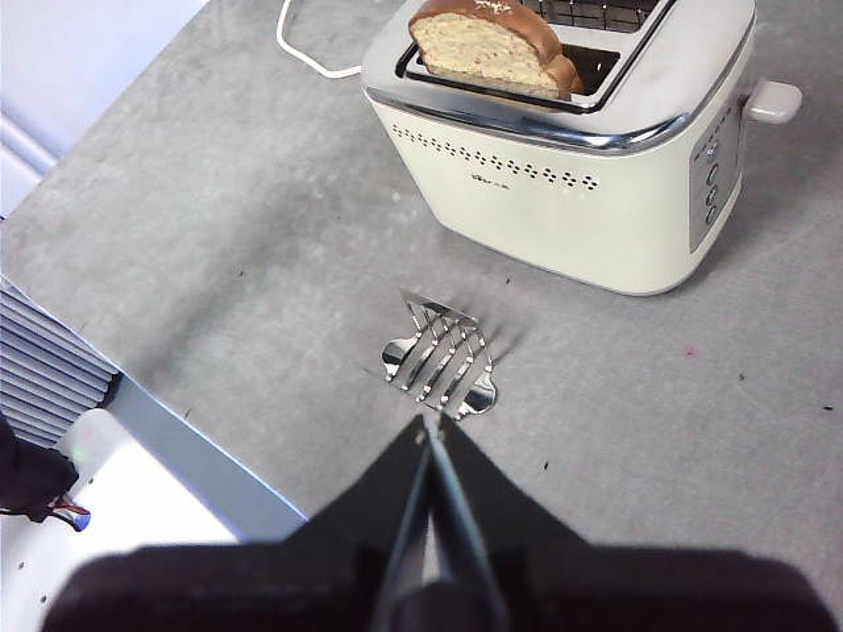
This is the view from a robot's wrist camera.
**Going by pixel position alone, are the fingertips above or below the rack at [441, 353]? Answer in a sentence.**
The fingertips appear below the rack at [441, 353] in the photo.

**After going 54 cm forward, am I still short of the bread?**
Nope.

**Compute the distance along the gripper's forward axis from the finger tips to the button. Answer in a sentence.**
The forward distance from the fingertips along the tool axis to the button is 26.6 cm.

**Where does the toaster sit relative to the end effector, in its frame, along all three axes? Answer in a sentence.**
Expressed in the hand's own frame, the displacement to the toaster is 8.4 cm to the right, 3.1 cm up and 24.3 cm forward.

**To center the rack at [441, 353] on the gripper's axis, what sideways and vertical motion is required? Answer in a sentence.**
Move the gripper 0.8 cm to the right and 14.1 cm down.

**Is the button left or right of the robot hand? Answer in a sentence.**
In the photo, the button is found to the right of the gripper.

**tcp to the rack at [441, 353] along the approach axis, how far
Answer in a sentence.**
The rack lies ahead of the gripper tips, along the gripper axis, by 35.2 cm.

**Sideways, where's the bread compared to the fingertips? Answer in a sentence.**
Seen from the wrist camera, the bread is offset from the fingertips by 3.5 cm to the right.

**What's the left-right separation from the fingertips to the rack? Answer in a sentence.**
I need to move sideways to line up with the rack, and the move is 0.8 cm to the right.

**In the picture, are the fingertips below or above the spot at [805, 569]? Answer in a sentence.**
In the picture, the fingertips are above the spot at [805, 569].

